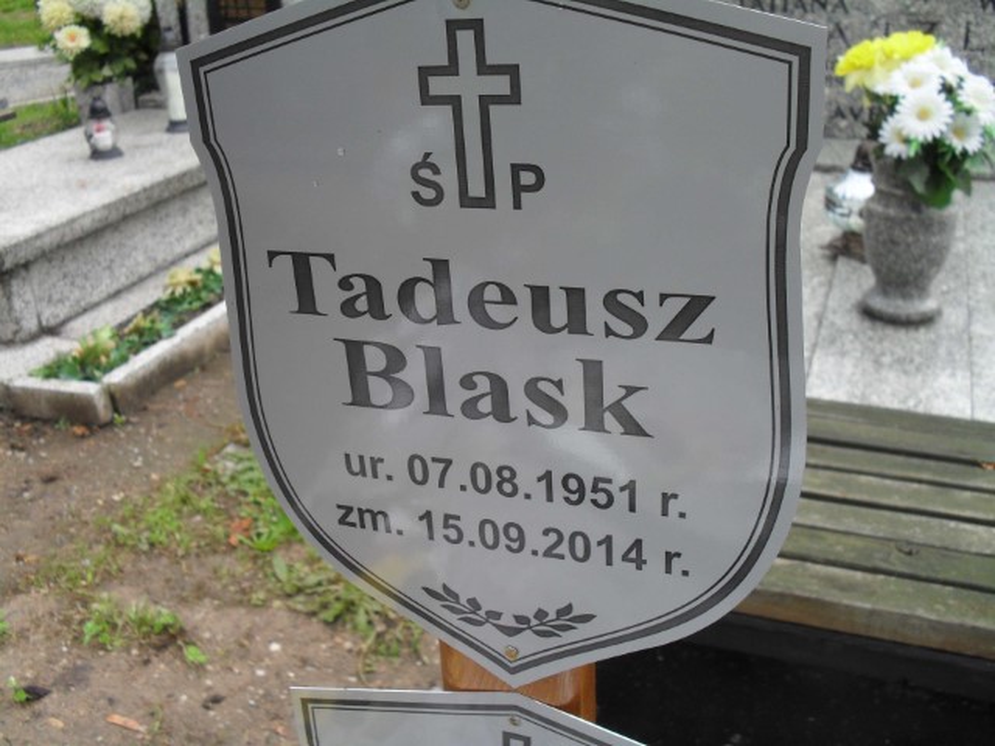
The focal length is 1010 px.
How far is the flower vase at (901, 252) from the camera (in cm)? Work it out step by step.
Edge pixels: (892, 162), (864, 314)
True span ≈ 23.9 cm
Span in the image = √((892 - 864)² + (314 - 162)²) = 155 px
Distance from the camera = focal length · true span / span in the image = 1010 · 23.9 / 155 = 155.7 cm
